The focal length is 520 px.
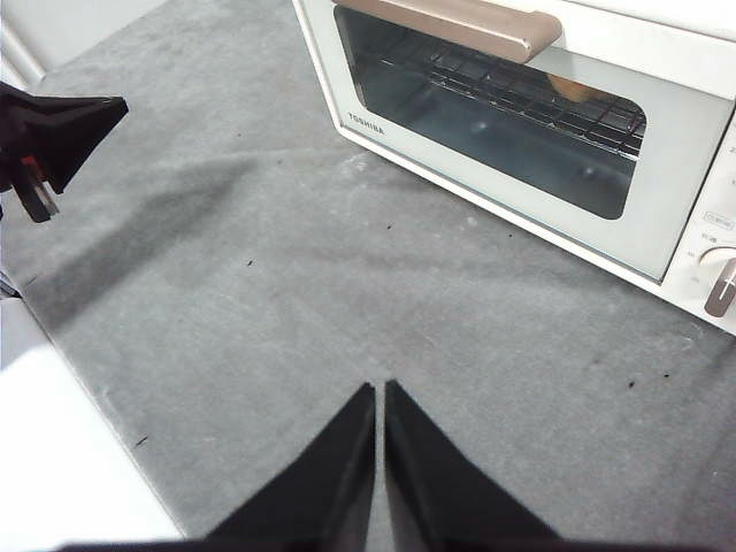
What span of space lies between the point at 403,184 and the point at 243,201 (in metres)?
0.151

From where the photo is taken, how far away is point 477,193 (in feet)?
1.302

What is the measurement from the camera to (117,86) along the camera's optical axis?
64.4 cm

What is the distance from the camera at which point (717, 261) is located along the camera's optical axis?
0.271 meters

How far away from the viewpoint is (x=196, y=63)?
63.9 centimetres

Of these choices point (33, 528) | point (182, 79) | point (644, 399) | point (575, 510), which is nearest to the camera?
point (575, 510)

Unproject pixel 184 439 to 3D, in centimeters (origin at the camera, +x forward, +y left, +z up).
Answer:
(36.2, 13.4, -11.5)

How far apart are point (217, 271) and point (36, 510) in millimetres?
210

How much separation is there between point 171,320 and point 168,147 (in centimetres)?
22.4

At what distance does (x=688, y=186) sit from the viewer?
25.6cm

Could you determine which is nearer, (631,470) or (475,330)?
(631,470)

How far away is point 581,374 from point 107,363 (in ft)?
1.155

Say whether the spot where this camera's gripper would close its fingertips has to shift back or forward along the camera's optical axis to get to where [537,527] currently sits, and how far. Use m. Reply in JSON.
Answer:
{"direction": "back", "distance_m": 0.055}

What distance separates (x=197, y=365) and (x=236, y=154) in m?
0.232

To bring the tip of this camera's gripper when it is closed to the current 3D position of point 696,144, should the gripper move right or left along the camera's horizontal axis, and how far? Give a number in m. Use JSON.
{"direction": "right", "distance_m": 0.144}

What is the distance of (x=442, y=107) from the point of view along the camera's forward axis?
0.480 meters

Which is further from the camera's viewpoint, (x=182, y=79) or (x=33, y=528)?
(x=182, y=79)

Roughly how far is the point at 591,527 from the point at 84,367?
1.237 feet

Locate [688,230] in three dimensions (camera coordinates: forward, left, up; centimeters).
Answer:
(27.3, -16.3, 2.3)

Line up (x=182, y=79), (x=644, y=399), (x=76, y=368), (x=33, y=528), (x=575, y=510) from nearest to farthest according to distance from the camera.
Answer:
1. (x=575, y=510)
2. (x=644, y=399)
3. (x=33, y=528)
4. (x=76, y=368)
5. (x=182, y=79)

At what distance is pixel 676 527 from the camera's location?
27.9 centimetres

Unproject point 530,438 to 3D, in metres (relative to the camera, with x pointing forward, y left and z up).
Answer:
(0.319, -0.094, -0.101)

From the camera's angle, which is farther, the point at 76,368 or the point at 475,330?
the point at 76,368

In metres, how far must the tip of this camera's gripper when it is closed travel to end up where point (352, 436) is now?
0.030

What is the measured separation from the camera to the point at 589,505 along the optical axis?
0.293 meters

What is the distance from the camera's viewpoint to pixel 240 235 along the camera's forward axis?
0.463 m

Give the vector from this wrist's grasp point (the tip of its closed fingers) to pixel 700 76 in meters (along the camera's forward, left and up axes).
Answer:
(0.085, -0.129, 0.109)
